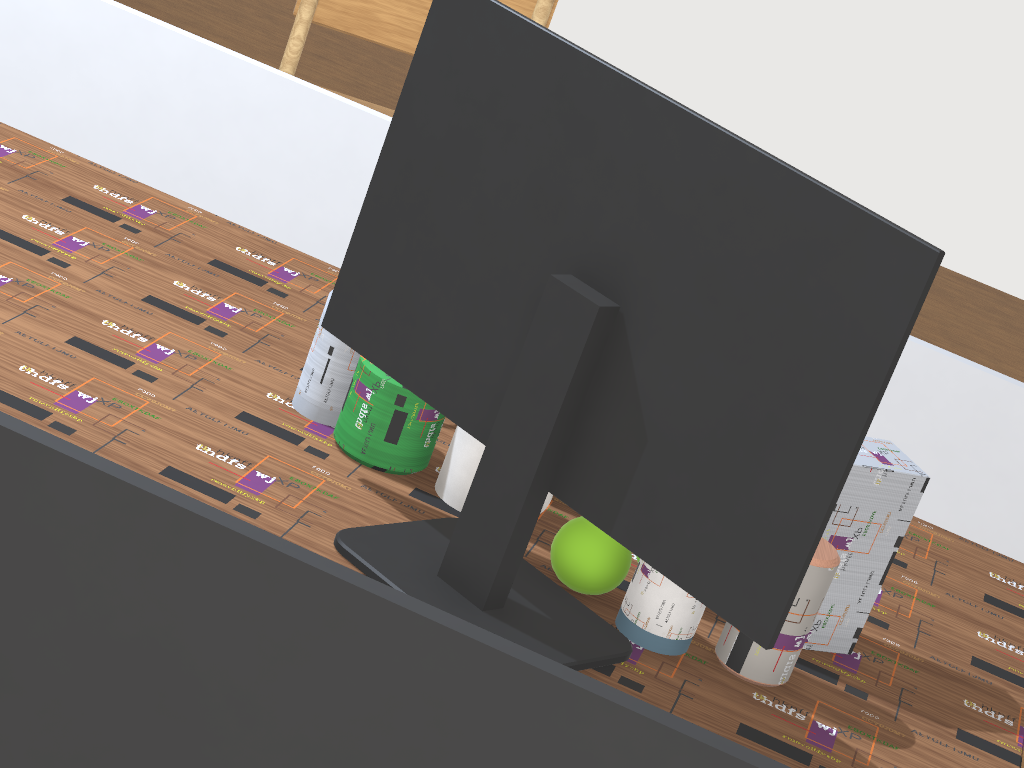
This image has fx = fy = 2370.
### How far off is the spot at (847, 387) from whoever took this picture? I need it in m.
1.67 m

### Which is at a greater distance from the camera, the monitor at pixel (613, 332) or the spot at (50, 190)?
the spot at (50, 190)

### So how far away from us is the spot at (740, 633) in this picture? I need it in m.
1.94 m

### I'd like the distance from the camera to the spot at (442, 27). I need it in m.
1.92 m

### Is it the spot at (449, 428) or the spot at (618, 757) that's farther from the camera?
the spot at (449, 428)

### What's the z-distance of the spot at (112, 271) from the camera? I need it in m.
2.31 m

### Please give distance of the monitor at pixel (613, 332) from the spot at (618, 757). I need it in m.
0.39 m

